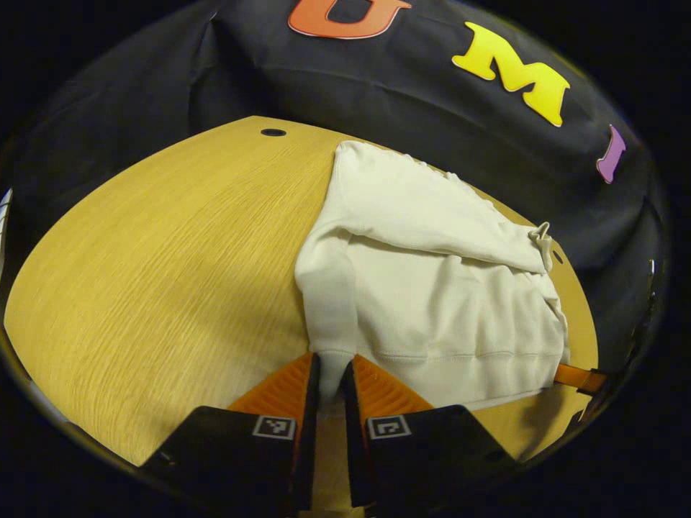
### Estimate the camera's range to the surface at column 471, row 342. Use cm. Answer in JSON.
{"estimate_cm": 15.7}

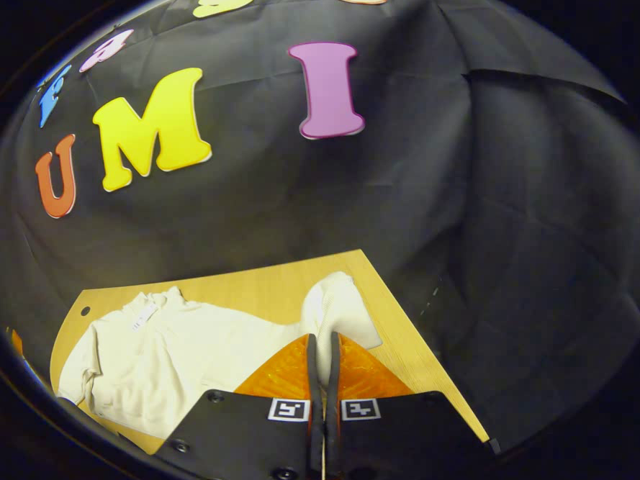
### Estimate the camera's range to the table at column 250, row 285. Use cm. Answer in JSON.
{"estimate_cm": 58.1}

